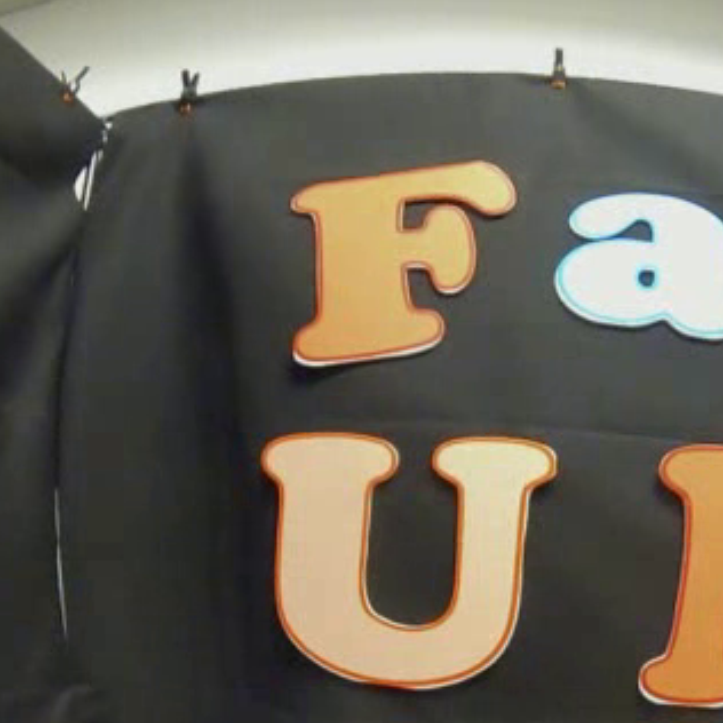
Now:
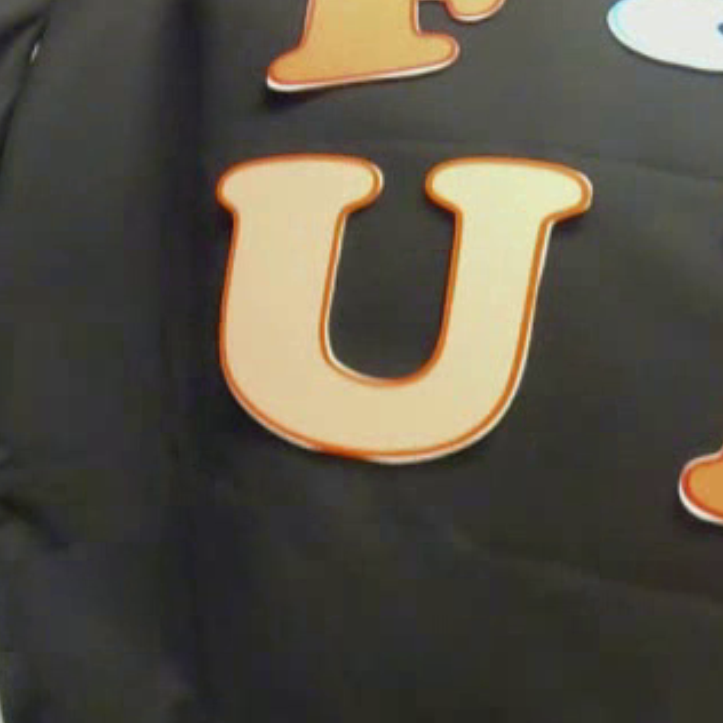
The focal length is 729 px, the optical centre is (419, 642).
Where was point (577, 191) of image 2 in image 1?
[546, 461]
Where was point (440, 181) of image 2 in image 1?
[442, 458]
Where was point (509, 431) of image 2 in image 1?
[510, 657]
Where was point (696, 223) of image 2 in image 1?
[633, 473]
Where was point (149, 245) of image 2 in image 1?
[196, 493]
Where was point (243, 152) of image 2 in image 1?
[280, 424]
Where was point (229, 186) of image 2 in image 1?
[271, 457]
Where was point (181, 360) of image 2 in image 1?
[234, 605]
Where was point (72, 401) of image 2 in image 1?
[147, 639]
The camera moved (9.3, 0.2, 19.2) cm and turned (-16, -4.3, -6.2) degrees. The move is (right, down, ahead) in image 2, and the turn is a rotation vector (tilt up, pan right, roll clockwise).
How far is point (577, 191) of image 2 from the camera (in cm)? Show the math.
Same point in image 1: (546, 461)
Lens distortion: too large to triangulate
Estimated depth ≈ 44.2 cm
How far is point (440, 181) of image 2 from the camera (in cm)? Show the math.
Same point in image 1: (442, 458)
Lens distortion: too large to triangulate
Estimated depth ≈ 46.9 cm
